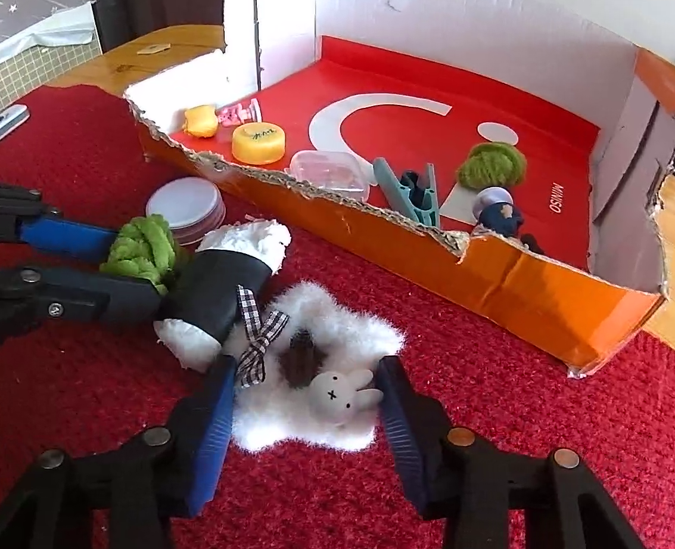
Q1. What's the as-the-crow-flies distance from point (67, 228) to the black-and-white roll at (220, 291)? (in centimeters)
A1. 8.2 cm

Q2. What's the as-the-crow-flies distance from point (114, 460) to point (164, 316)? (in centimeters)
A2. 6.0 cm

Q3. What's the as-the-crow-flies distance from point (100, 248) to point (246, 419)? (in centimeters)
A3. 10.1 cm

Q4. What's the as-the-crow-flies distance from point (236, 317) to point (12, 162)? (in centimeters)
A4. 27.9 cm

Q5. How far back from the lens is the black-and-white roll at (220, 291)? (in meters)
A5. 0.117 m

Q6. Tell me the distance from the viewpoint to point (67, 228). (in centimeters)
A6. 12.7 cm

